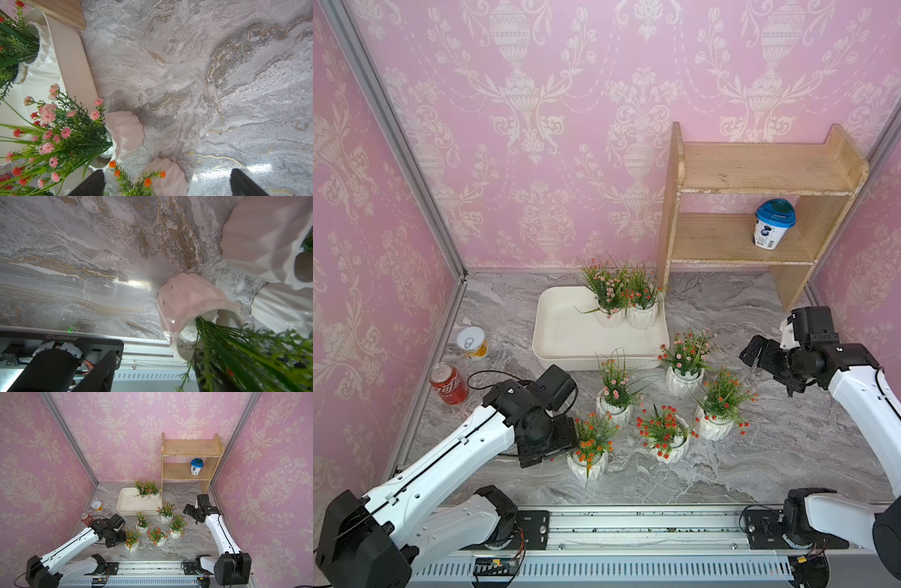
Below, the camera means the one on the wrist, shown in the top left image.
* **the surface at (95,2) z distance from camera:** 32 cm.
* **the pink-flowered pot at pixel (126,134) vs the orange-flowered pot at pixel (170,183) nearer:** The orange-flowered pot.
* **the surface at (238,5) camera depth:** 19 cm.
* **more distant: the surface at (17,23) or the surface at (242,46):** The surface at (17,23).
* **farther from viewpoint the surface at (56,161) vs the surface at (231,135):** The surface at (231,135).
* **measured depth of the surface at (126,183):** 15 cm.
